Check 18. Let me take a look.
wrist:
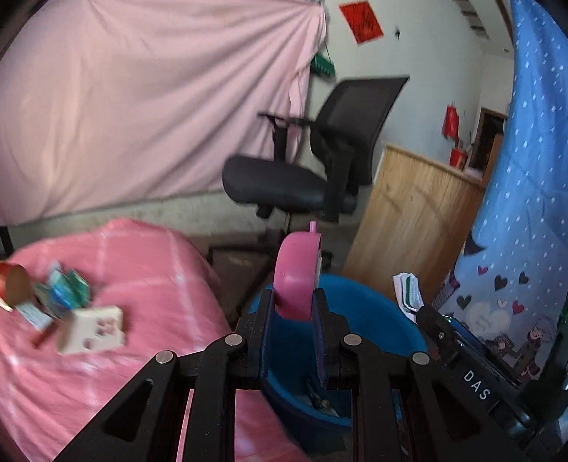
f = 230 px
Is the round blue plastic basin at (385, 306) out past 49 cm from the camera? no
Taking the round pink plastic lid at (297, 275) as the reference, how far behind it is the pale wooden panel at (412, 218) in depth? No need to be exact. 48 cm more distance.
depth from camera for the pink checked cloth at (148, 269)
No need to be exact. 24 cm from the camera.
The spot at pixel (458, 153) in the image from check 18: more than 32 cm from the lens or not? yes
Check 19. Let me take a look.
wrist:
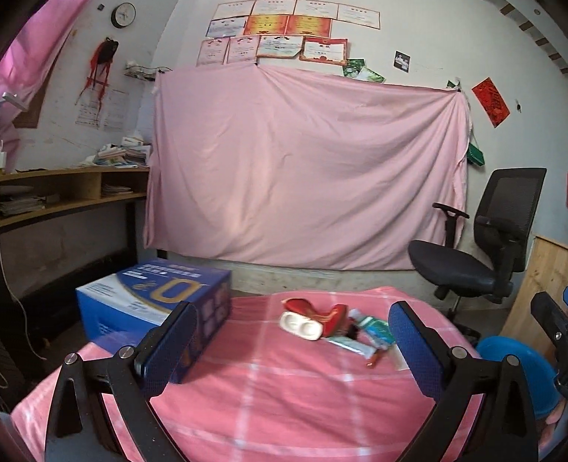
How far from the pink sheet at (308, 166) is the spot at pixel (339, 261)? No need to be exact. About 54 cm, straight-line.
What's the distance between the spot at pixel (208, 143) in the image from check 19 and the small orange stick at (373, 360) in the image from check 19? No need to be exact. Roughly 124 cm.
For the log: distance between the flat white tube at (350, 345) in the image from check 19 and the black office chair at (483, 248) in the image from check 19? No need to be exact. That's roughly 108 cm.
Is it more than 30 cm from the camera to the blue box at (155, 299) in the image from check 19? no
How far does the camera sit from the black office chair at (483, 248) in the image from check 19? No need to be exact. 83 cm or so.
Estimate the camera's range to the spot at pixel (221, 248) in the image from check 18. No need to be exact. It's 106 cm away.
